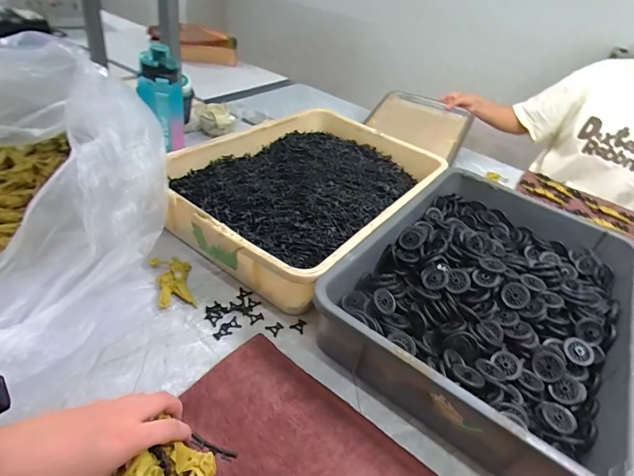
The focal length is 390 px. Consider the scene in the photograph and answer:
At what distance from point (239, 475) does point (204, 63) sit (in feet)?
4.414

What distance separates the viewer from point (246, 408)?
437 mm

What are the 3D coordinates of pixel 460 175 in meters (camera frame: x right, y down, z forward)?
(0.297, -0.129, 0.804)

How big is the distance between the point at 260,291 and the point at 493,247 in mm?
405

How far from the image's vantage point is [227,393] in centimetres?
44.4

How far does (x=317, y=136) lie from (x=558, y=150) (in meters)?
0.769

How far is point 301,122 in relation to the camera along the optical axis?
0.892m

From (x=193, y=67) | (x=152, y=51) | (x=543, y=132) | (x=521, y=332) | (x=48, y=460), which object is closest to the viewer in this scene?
(x=48, y=460)

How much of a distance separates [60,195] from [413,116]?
95.9 cm

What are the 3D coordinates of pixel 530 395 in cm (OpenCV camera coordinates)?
(26.9, 19.8, 49.0)

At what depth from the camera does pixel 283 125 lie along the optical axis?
863 millimetres

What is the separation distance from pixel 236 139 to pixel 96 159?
305 mm

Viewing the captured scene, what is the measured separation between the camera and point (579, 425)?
1.514 ft

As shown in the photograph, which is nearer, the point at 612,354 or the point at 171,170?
the point at 612,354

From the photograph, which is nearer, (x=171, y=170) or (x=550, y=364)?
(x=550, y=364)

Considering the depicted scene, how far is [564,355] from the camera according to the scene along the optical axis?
20.56 inches

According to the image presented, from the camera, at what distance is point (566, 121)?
1.121 metres

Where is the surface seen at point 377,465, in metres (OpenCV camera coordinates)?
(0.063, 0.239, 0.409)

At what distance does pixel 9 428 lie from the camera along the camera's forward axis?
298mm

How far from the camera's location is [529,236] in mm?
751

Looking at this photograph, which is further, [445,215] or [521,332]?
[445,215]

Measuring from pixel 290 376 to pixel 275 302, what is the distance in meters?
0.117

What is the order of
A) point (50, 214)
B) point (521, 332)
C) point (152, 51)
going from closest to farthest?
point (50, 214)
point (521, 332)
point (152, 51)
